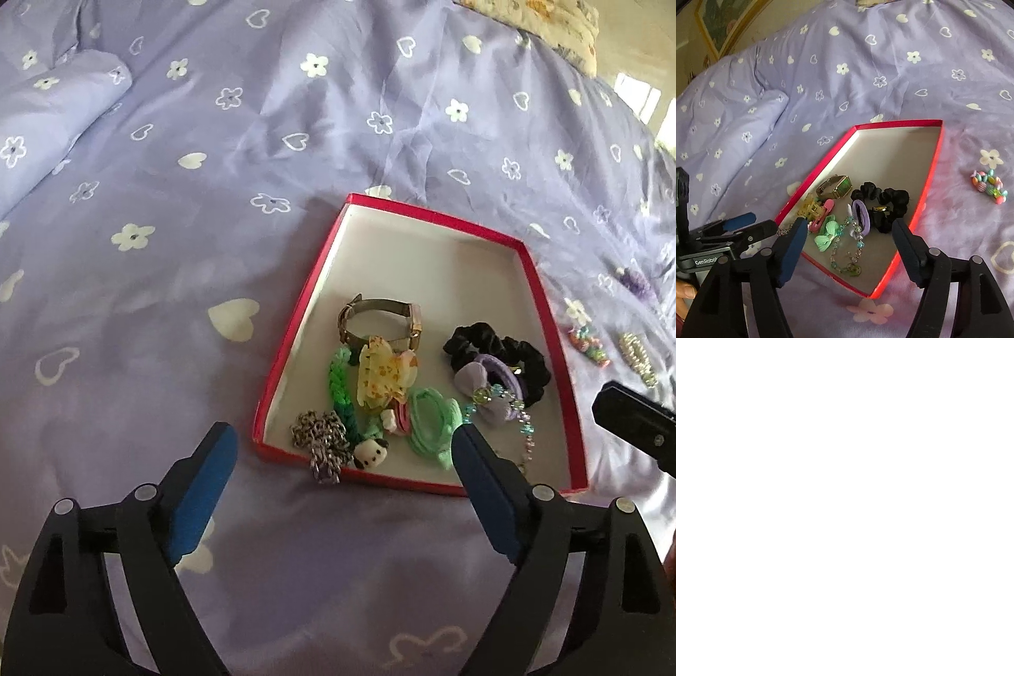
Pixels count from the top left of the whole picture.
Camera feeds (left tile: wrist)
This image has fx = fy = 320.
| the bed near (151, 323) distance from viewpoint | 198 millimetres |
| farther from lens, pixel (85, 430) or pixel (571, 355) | pixel (571, 355) |
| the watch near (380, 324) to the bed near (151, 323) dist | 171 millimetres |
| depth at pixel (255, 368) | 198 millimetres |
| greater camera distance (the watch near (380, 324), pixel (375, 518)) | the watch near (380, 324) |
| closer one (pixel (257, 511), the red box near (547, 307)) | pixel (257, 511) |
